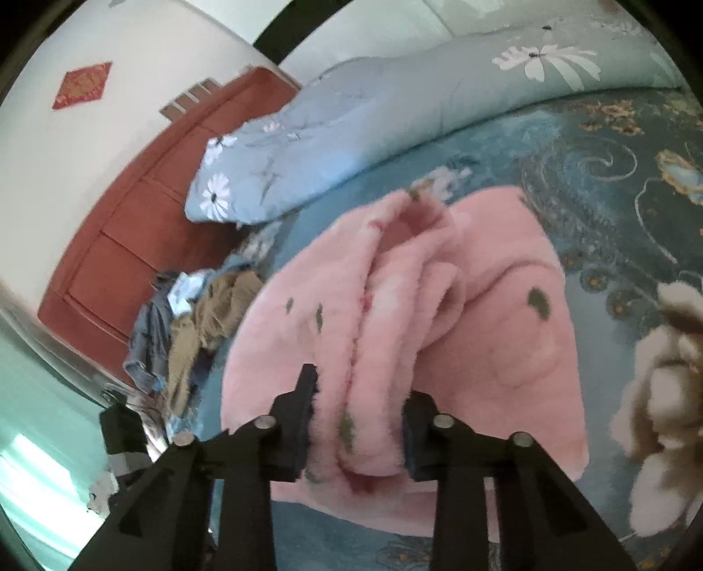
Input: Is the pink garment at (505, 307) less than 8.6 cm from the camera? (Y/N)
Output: N
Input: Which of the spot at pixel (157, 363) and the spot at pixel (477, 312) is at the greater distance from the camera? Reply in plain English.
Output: The spot at pixel (157, 363) is the farther one.
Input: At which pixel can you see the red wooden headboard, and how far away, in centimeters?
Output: (131, 220), 73 cm
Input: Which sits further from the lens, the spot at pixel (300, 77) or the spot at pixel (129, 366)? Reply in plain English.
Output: The spot at pixel (300, 77).
